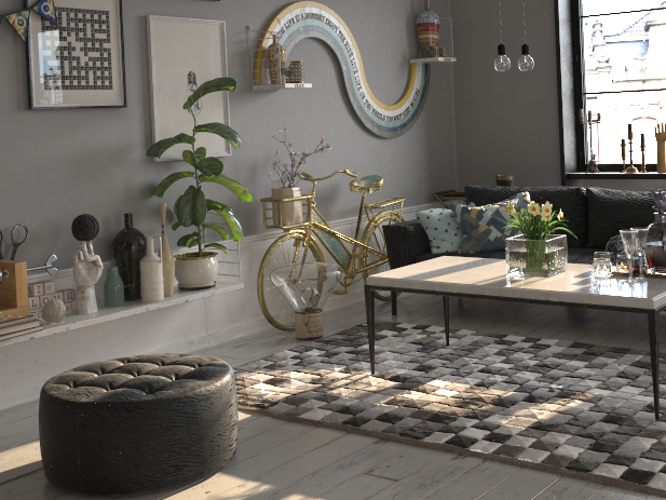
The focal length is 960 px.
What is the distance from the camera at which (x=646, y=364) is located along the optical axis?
15.5 feet

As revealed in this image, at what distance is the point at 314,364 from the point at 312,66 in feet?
7.13

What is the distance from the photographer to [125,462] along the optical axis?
3.43m

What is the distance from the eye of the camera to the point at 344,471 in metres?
3.60

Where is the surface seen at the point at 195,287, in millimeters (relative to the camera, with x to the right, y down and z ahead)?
(-736, 197, 5238)

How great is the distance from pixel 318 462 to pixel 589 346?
6.62ft

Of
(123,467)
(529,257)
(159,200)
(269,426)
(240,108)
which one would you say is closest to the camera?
(123,467)

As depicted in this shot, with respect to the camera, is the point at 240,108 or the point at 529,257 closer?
the point at 529,257

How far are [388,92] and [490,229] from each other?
1534 mm

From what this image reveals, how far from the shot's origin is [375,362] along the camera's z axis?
502 cm

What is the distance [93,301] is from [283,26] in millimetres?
2211

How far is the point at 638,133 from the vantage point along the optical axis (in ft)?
125

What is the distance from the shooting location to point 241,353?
5.45 m

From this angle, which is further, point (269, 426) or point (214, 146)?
point (214, 146)

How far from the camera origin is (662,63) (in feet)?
121

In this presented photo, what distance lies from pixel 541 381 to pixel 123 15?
285cm

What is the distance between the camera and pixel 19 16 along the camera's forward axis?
14.8ft

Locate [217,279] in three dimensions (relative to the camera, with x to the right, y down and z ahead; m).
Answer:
(-0.68, 0.17, 5.70)

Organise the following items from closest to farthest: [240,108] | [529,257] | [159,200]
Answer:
[529,257] → [159,200] → [240,108]

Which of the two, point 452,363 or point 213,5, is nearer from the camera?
point 452,363

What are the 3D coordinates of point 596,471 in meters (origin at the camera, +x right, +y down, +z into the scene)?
(0.91, 0.76, 3.39)

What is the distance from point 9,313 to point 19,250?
0.43 m

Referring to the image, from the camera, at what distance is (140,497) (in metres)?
3.47
